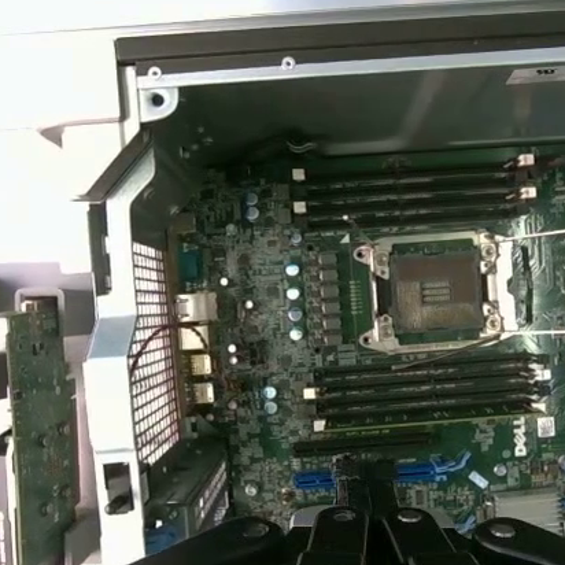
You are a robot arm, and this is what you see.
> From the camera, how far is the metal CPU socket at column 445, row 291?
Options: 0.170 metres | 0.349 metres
0.349 metres
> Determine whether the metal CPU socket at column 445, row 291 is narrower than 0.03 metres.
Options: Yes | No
No
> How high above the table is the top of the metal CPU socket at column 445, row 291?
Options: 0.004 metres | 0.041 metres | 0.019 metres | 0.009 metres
0.019 metres
